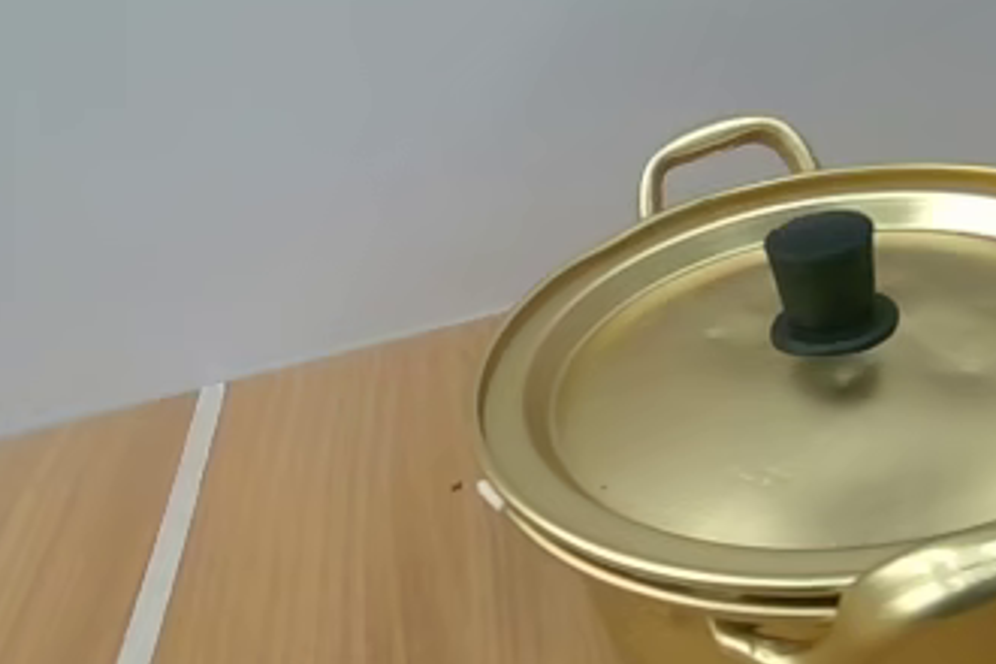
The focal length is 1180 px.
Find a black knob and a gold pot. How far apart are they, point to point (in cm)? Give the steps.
Black knob: pixel (831, 285), depth ≈ 24.8 cm
Gold pot: pixel (879, 659), depth ≈ 19.5 cm
Gap across the image ≈ 7.0 cm
Depth gap = 24.8 - 19.5 = 5.3 cm
Distance = √(gap across the image² + depth gap²) = √(7.0² + 5.3²) = 8.8 cm
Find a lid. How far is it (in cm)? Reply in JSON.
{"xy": [879, 369], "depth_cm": 24.7}
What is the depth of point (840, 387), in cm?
24.6
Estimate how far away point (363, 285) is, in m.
0.480
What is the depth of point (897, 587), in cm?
18.3
